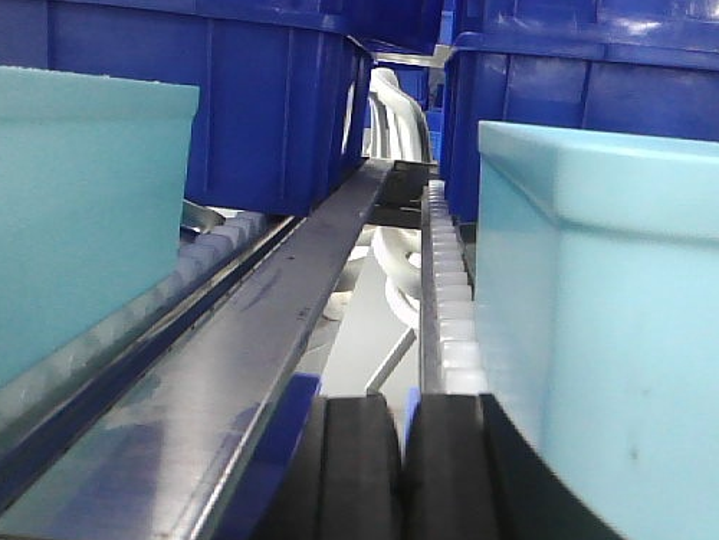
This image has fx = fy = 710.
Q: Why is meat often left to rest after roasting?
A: Resting lets the juices settle back through the meat, so less is lost when it is cut.
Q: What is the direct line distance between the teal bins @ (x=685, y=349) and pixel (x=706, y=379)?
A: I get 0.4 in.
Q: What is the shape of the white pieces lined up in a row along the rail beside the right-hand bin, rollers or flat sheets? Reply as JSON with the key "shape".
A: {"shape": "rollers"}
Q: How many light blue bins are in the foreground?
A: There are two light blue bins in the foreground.
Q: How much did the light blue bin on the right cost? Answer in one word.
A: Unknown
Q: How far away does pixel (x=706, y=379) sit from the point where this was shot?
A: It's about 6.9 in away.
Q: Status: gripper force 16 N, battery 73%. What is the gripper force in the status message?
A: The gripper force is 16 N.
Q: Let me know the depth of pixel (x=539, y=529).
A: Approximately 3.0 in.
